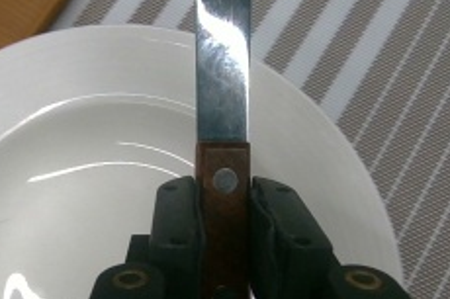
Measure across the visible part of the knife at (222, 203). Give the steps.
True size ≈ 1.0 cm
Edges: (200, 203), (247, 203)
Size in pixels = 247 - 200 = 47 px
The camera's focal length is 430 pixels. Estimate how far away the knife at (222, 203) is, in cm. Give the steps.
Distance = focal length * true size / size in pixels = 430 * 1.0 / 47 = 9.1 cm
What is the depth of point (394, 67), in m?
0.203
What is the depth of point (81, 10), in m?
0.211
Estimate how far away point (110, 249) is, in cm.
18.6
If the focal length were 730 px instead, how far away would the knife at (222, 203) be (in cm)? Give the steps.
Distance = focal length * true size / size in pixels = 730 * 1.0 / 47 = 15.5 cm
